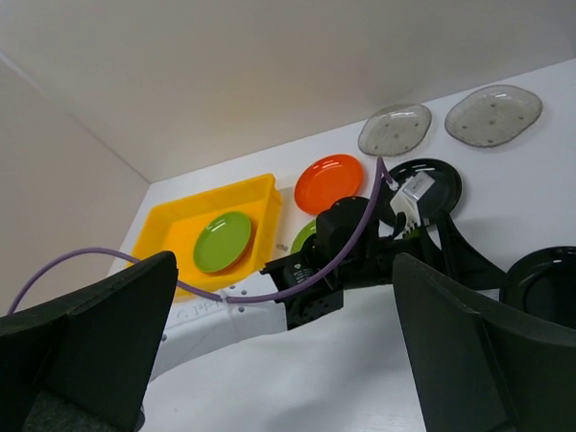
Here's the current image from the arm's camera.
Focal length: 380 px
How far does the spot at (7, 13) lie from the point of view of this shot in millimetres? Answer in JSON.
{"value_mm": 776}
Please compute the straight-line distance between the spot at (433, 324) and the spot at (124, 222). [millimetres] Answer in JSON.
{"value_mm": 1097}
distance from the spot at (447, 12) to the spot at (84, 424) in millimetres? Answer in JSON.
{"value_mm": 737}
